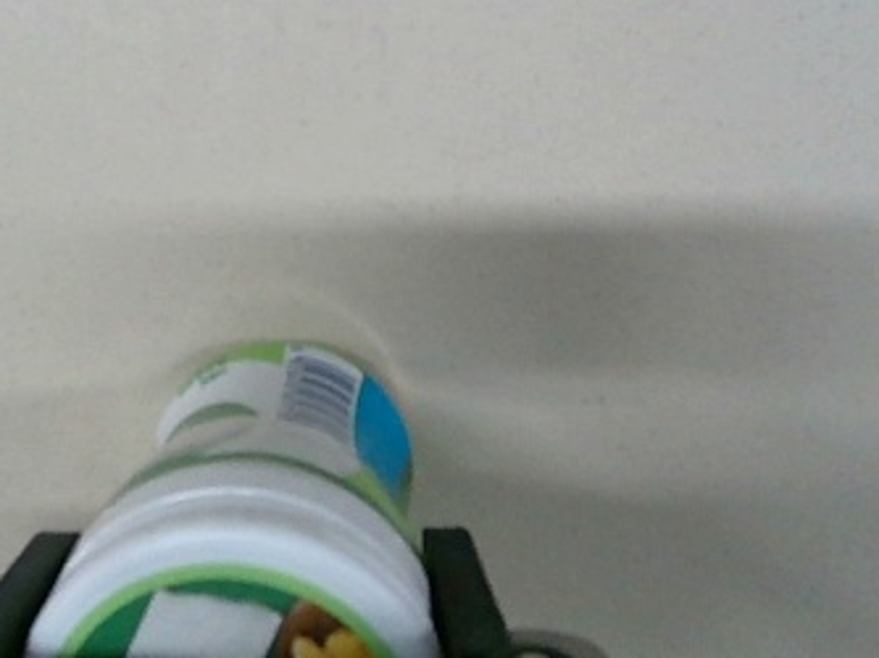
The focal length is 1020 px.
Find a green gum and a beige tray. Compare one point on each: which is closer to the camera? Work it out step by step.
Green gum: pixel (256, 622), depth ~ 11.9 cm
Beige tray: pixel (646, 111), depth ~ 19.6 cm
Compare the depths: 11.9 < 19.6
Closer to the camera: green gum
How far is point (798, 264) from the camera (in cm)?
19.8
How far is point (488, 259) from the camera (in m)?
0.201
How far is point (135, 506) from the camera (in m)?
0.129
